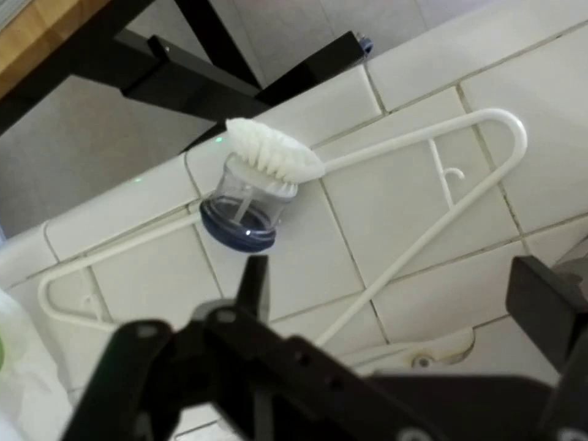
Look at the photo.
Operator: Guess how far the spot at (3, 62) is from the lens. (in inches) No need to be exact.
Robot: 20
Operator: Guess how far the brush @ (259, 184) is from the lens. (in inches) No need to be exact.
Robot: 11
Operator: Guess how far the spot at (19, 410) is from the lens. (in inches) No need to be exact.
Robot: 17
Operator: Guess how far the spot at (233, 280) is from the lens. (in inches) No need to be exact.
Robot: 14
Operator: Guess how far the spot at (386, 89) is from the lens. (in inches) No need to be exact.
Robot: 12
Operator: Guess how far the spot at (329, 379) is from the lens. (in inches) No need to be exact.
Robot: 3
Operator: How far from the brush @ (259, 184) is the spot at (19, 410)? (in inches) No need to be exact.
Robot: 13
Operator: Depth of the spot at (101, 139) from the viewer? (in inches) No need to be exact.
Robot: 59
